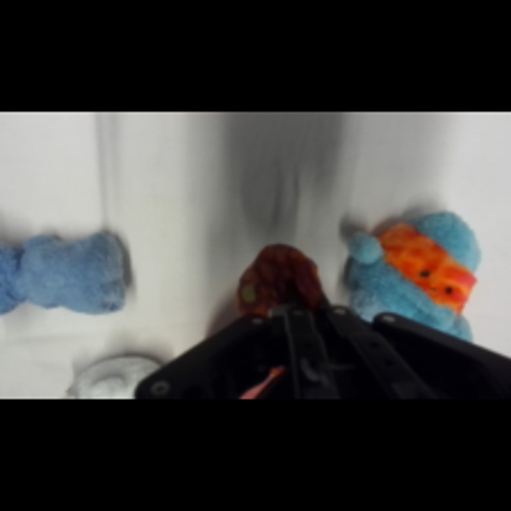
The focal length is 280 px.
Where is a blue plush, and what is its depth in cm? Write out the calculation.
Position in the image: (83, 274)
Edges: (62, 242), (62, 306)
Apparent size = 306 - 242 = 64 px
Actual size ≈ 5.8 cm
Depth = focal length × actual size / apparent size = 280 × 5.8 / 64 = 25.4 cm
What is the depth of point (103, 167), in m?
0.267
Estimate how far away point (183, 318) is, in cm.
31.4
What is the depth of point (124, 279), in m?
0.298
